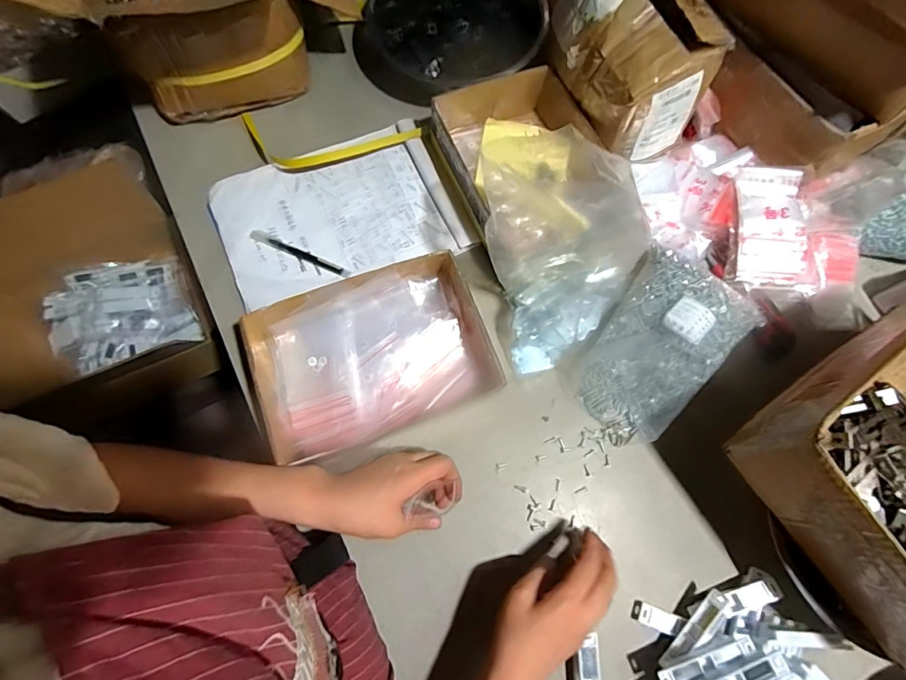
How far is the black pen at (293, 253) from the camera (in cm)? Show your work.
Edge pixels: (251, 232), (348, 275)
Actual size across the view ≈ 13.6 cm
Size in pixels = √((348 − 251)² + (275 − 232)²) = 106 px
Focal length ≈ 460 px
Depth = focal length × actual size ÷ size in pixels = 460 × 13.6 ÷ 106 = 59.0 cm
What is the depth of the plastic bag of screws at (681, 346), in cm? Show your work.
Edge pixels: (717, 277), (590, 416)
Actual size across the view ≈ 21.9 cm
Size in pixels = √((717 − 590)² + (416 − 277)²) = 188 px
Depth = focal length × actual size ÷ size in pixels = 460 × 21.9 ÷ 188 = 53.6 cm
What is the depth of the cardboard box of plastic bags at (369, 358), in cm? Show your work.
Edge pixels: (253, 399), (482, 318)
Actual size across the view ≈ 28.0 cm
Size in pixels = √((482 − 253)² + (399 − 318)²) = 243 px
Depth = focal length × actual size ÷ size in pixels = 460 × 28.0 ÷ 243 = 53.0 cm
